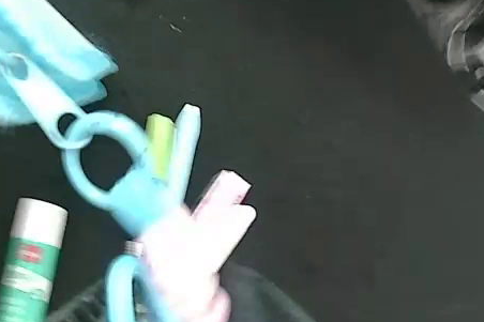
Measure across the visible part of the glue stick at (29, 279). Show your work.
Physical size: about 2.8 cm
Opposite edges: (3, 274), (53, 285)
Size in pixels = sqrt((53 - 3)^2 + (285 - 274)^2) = 51 px
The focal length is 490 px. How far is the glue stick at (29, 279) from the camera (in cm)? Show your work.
Depth = focal length * physical size / size in pixels = 490 * 2.8 / 51 = 26.9 cm
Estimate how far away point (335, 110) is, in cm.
35.8
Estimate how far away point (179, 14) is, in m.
0.33
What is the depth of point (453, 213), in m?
0.38
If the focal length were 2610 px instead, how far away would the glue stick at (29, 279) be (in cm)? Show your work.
Depth = focal length * physical size / size in pixels = 2610 * 2.8 / 51 = 143.3 cm
